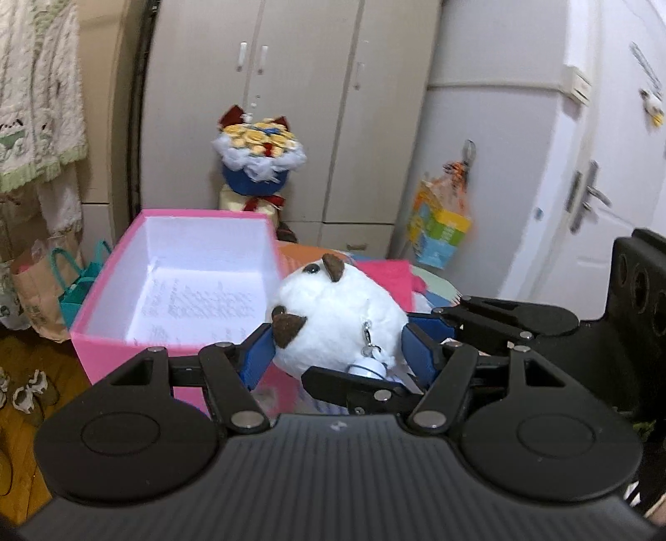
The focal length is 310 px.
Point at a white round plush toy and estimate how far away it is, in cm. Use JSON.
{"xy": [337, 316], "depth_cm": 14.6}
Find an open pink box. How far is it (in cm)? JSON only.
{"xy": [125, 275], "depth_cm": 32.9}
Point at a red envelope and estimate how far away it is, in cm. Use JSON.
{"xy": [387, 275], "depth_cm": 47.1}
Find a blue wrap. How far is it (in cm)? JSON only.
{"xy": [254, 183], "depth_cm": 81.6}
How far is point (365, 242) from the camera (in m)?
1.37
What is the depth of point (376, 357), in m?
0.14
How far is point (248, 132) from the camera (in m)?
0.78
